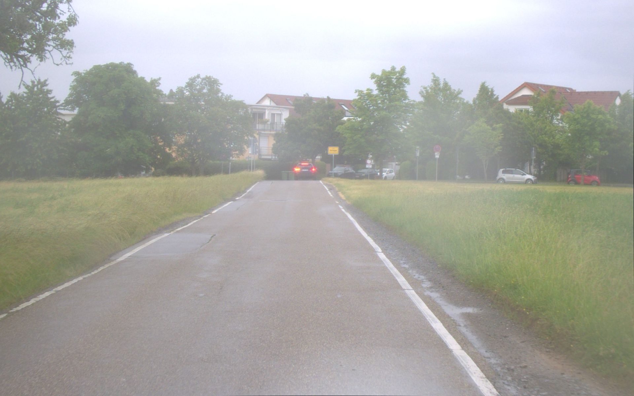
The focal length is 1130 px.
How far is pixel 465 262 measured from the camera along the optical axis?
16.2 m

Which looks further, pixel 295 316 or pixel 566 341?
pixel 295 316

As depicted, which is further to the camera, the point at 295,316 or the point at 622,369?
the point at 295,316

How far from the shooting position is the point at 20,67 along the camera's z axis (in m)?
19.7

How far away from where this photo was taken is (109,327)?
34.1ft

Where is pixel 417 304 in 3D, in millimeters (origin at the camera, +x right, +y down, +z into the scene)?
(1152, 1223, 12643)

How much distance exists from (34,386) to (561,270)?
265 inches

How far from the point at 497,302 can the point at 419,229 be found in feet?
32.5

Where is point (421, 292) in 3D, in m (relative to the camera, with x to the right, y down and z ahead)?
(1.31, 1.20, 13.87)

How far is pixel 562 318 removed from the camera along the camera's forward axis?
34.2 ft

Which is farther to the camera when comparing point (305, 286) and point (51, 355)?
point (305, 286)

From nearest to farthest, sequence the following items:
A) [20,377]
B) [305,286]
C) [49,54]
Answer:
[20,377], [305,286], [49,54]

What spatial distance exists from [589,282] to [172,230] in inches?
628

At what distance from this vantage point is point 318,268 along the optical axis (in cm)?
1661

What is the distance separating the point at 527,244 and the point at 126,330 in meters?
7.62

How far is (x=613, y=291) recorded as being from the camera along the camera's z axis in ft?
38.3

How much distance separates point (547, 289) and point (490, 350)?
198cm

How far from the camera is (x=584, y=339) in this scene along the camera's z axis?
9403 millimetres

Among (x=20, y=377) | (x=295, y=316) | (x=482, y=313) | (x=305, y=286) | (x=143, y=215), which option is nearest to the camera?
(x=20, y=377)

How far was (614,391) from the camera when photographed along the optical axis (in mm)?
7852

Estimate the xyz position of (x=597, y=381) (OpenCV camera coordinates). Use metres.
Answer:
(2.06, 1.36, 8.25)

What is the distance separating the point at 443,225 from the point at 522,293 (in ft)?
30.9

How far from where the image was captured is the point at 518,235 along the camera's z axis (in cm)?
1657
